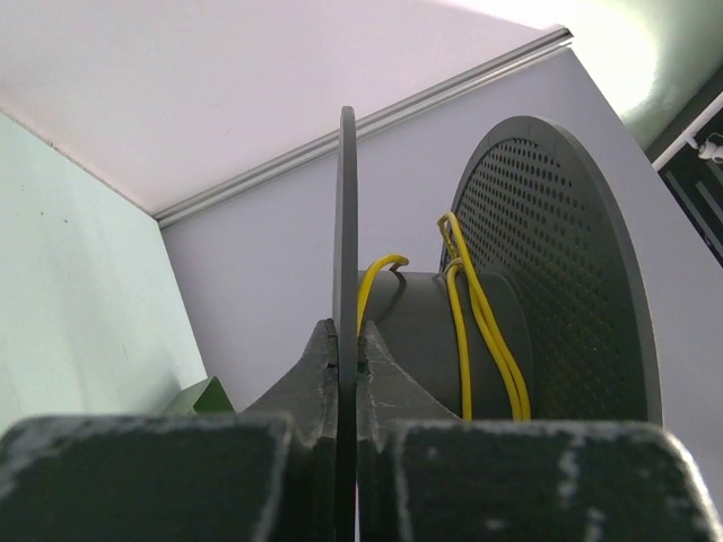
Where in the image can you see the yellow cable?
(462,329)

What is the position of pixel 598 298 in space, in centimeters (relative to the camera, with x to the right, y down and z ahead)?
(5.9, 0.7, 12.1)

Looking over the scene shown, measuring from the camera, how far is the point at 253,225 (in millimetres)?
999

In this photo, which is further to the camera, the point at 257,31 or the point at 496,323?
the point at 257,31

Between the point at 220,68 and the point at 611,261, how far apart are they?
73.7 centimetres

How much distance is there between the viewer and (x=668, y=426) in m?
0.814

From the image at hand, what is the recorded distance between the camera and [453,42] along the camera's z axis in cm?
91.0

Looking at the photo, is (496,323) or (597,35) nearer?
(496,323)

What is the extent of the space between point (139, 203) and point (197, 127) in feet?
0.735

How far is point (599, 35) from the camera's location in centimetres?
133.8

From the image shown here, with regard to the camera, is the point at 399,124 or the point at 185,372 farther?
the point at 399,124

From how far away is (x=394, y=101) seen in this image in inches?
39.33

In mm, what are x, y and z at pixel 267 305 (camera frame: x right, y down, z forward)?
(-185, 68, 951)

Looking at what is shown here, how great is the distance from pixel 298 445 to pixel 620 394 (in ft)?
0.318

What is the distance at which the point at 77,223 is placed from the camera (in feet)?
2.175

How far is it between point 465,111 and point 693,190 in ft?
6.421

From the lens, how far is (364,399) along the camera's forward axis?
86 millimetres

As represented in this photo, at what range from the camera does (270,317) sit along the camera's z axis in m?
0.944
